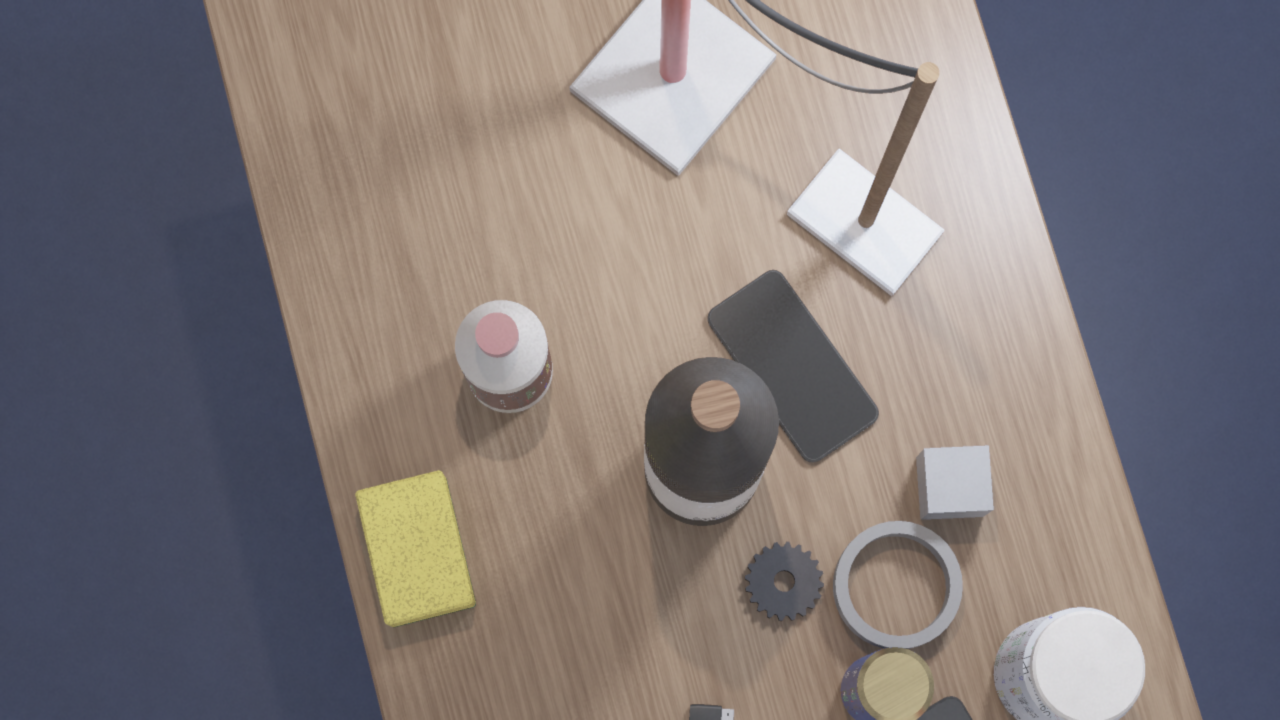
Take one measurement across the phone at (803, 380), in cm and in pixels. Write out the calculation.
True size ≈ 14.1 cm
Opposite edges: (740, 290), (846, 441)
Size in the image = √((846 − 740)² + (441 − 290)²) = 184 px
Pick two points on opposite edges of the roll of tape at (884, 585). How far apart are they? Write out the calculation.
True size ≈ 9.6 cm
Opposite edges: (833, 585), (962, 585)
Size in the image = 962 − 833 = 129 px
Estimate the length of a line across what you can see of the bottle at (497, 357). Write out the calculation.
True size ≈ 6.4 cm
Opposite edges: (460, 367), (547, 345)
Size in the image = √((547 − 460)² + (367 − 345)²) = 90 px
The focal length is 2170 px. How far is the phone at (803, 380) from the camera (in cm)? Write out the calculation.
Distance = focal length × true size ÷ size in the image = 2170 × 14.1 ÷ 184 = 166.3 cm
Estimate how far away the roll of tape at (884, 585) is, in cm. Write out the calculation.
Distance = focal length × true size ÷ size in the image = 2170 × 9.6 ÷ 129 = 161.5 cm
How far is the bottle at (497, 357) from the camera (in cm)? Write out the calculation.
Distance = focal length × true size ÷ size in the image = 2170 × 6.4 ÷ 90 = 154.3 cm
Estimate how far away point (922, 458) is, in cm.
161.4
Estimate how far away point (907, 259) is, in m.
1.662
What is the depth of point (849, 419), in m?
1.647
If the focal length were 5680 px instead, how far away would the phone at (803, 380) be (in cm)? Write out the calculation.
Distance = focal length × true size ÷ size in the image = 5680 × 14.1 ÷ 184 = 435.3 cm
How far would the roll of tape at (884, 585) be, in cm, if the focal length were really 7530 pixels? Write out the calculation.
Distance = focal length × true size ÷ size in the image = 7530 × 9.6 ÷ 129 = 560.4 cm
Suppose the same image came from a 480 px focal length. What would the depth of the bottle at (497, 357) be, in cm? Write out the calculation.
Distance = focal length × true size ÷ size in the image = 480 × 6.4 ÷ 90 = 34.1 cm
